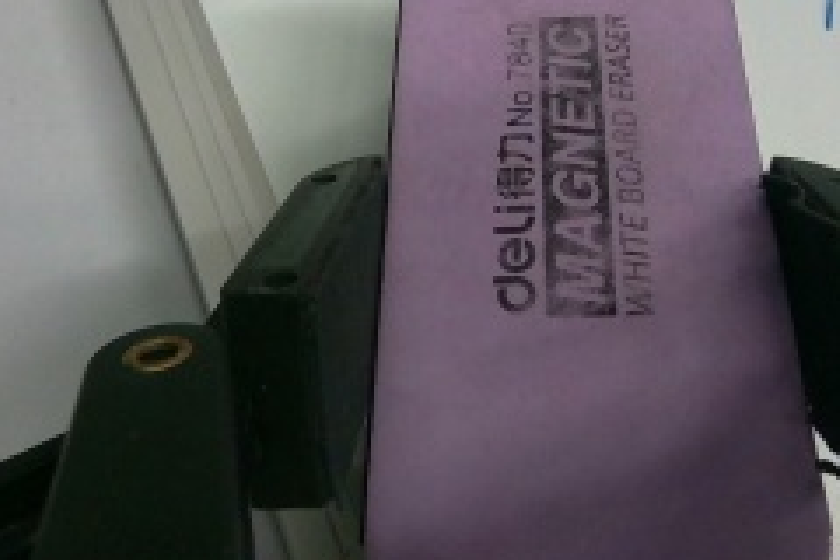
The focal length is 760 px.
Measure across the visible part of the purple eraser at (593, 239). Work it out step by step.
Physical size: about 4.7 cm
Opposite edges: (390, 239), (771, 239)
Size in the image = 771 - 390 = 381 px
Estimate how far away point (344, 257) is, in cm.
8.1
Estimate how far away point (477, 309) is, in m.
0.09
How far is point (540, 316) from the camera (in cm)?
8.8
